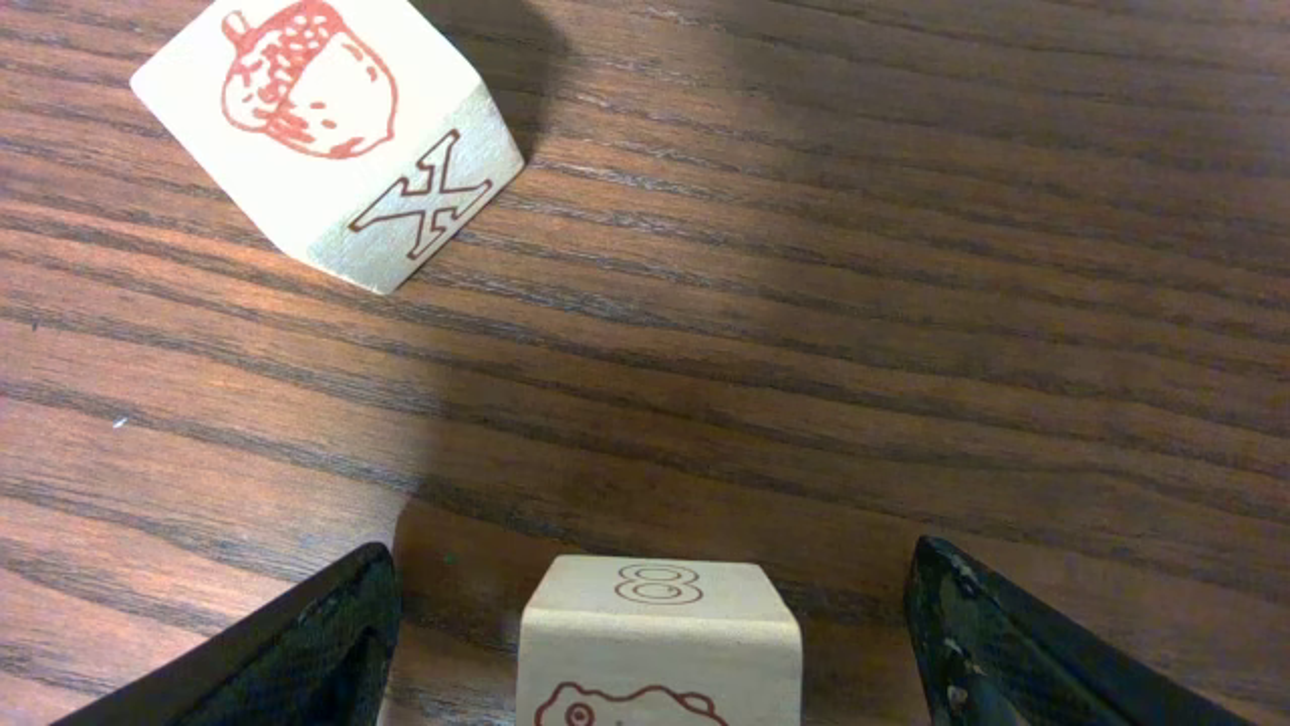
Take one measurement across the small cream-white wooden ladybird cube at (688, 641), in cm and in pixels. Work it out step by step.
Actual span: about 2.9 cm
Edge pixels: (521, 641), (799, 641)
Span in the image = 799 - 521 = 278 px
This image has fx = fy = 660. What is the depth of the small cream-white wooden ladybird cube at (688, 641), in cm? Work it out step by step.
Distance from the camera = focal length * actual span / span in the image = 660 * 2.9 / 278 = 6.9 cm
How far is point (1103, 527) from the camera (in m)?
0.10
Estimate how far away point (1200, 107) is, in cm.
10.4
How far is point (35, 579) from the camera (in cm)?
10.1
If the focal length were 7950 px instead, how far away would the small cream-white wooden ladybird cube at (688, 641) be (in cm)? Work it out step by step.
Distance from the camera = focal length * actual span / span in the image = 7950 * 2.9 / 278 = 82.9 cm
